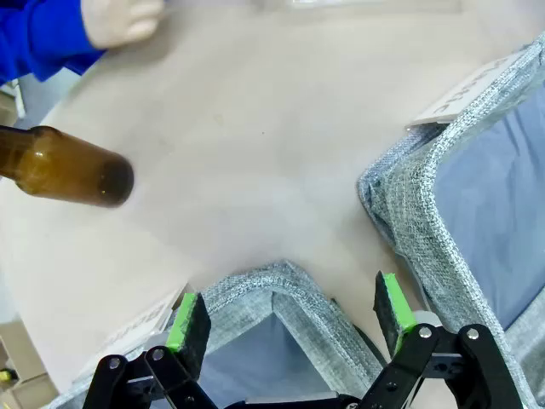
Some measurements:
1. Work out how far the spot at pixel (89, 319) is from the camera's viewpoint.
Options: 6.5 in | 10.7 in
10.7 in
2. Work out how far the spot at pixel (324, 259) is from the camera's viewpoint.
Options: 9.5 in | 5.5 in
9.5 in
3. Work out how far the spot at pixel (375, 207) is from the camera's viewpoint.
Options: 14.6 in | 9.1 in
9.1 in
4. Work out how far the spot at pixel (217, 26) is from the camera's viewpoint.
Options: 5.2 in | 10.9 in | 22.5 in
10.9 in
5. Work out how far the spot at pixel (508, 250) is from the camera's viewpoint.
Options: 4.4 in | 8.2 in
8.2 in
